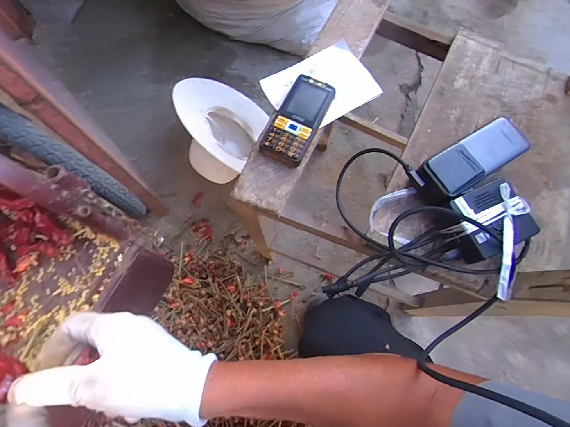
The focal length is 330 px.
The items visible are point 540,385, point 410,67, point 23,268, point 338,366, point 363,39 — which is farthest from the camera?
point 410,67

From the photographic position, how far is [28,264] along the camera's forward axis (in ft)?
1.406

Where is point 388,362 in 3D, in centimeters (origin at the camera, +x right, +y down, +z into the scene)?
(9.6, 13.9, 30.4)

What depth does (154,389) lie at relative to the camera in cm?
24.4

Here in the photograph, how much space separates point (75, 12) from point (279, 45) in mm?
682

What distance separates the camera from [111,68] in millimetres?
1006

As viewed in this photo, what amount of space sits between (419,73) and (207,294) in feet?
2.741

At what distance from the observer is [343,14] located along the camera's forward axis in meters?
0.496

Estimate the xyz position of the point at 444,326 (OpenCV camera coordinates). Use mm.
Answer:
(355, 252, 728)

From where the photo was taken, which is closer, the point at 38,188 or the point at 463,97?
the point at 38,188

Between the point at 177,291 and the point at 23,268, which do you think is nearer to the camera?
the point at 23,268

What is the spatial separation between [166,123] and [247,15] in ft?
1.243

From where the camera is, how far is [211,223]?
2.868ft

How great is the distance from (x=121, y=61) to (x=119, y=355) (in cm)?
103.6

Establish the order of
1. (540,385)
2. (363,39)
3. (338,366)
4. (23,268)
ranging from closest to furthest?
(338,366) < (23,268) < (363,39) < (540,385)

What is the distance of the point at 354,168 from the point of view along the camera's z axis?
34.85 inches

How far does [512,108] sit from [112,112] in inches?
37.85

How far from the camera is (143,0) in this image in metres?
1.086

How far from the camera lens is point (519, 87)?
1.419ft

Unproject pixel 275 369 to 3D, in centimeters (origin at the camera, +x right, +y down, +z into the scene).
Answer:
(-0.8, 12.9, 27.0)

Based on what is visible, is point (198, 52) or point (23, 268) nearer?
point (23, 268)

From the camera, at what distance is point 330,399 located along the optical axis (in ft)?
0.901

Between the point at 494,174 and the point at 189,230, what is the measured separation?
68.4 cm
